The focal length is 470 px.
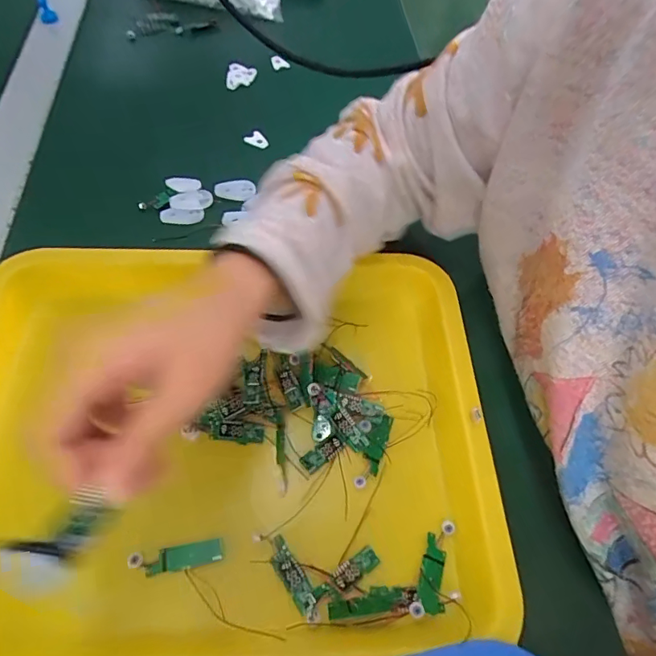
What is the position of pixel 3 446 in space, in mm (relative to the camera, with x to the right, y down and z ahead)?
(-205, 75, 295)

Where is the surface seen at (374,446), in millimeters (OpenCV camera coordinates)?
(30, 77, 302)

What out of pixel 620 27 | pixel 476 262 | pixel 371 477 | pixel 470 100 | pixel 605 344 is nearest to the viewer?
pixel 620 27

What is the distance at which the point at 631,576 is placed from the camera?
26.6 centimetres

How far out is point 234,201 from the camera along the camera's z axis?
41.8 centimetres

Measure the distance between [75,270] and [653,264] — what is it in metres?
0.349

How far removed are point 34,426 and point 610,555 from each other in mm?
363

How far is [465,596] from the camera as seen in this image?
256 millimetres

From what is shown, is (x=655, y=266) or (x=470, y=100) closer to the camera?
(x=655, y=266)

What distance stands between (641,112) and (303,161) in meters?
0.178

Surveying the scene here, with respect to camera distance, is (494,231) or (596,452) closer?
(596,452)

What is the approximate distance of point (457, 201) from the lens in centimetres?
30.6

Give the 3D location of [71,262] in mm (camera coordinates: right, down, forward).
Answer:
(-184, -47, 337)

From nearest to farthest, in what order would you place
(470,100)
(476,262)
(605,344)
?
(605,344) < (470,100) < (476,262)

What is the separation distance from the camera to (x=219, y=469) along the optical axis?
12.52 inches

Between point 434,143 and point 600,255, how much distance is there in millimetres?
117

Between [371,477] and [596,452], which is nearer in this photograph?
[596,452]

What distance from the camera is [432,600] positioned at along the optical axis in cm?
25.9

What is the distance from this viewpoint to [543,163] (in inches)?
9.85

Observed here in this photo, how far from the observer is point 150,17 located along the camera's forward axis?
575mm

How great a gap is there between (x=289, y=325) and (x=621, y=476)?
0.619 ft

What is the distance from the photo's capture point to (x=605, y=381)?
0.236 metres

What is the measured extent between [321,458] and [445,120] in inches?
8.57
